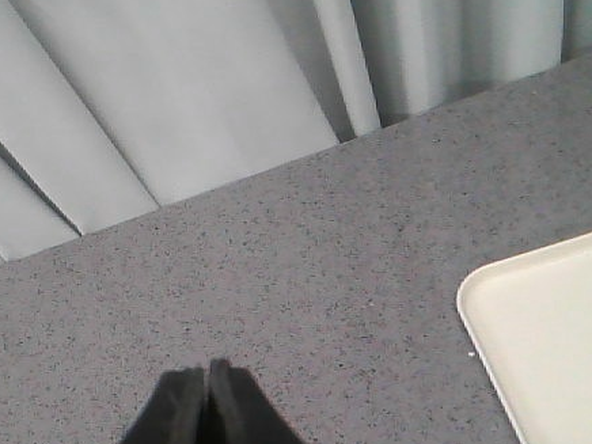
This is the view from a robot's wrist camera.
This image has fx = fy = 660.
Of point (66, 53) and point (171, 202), point (171, 202) is lower.
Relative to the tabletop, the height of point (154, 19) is 18.6cm.
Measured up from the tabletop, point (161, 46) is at 16.2cm.
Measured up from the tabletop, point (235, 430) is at 36.7cm.
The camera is 45.1cm above the tabletop.
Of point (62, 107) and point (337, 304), point (337, 304) is lower.
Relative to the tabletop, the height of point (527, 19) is 5.8cm.
